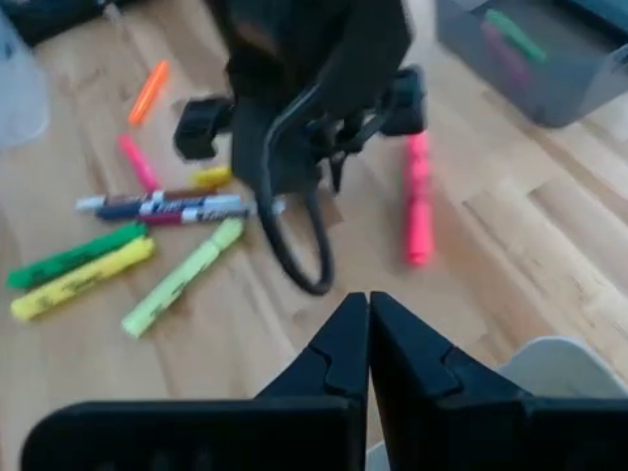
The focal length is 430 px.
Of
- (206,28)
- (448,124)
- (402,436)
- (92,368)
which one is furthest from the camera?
(206,28)

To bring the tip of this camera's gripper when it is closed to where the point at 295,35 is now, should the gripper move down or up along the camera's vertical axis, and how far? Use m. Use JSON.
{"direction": "up", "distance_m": 0.100}

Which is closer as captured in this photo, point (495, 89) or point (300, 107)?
point (300, 107)

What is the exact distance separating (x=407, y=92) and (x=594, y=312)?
0.660 ft

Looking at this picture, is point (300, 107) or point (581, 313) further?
point (581, 313)

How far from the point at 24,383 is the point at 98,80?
0.343 m

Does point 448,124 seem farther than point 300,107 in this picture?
Yes

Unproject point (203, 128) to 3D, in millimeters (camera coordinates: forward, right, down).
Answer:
(310, -80, -77)

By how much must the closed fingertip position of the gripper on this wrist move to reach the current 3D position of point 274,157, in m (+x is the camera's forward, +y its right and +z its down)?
(0.133, -0.038, -0.063)

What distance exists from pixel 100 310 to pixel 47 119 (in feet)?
0.860

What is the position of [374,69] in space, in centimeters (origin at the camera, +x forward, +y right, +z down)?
(20.2, 3.0, -8.0)

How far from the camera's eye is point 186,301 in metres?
0.346

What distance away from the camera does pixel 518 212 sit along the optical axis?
0.332 meters

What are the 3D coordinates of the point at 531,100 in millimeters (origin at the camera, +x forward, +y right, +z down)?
(354, 188, -116)

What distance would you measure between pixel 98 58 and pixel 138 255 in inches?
12.11

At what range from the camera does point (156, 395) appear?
0.314 m

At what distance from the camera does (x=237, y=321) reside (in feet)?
1.086

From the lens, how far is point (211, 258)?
349 mm

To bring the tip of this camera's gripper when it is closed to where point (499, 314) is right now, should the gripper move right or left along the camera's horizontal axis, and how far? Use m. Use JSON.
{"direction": "right", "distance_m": 0.118}

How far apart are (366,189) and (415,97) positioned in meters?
0.107

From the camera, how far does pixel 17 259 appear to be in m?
0.397

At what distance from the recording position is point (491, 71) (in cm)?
38.2

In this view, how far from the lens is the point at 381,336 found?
0.271 ft

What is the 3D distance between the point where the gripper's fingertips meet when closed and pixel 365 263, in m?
0.228

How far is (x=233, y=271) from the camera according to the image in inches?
13.87

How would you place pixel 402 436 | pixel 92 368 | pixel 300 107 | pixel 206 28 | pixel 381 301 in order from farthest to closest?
pixel 206 28 → pixel 92 368 → pixel 300 107 → pixel 381 301 → pixel 402 436

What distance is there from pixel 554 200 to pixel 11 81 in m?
0.532
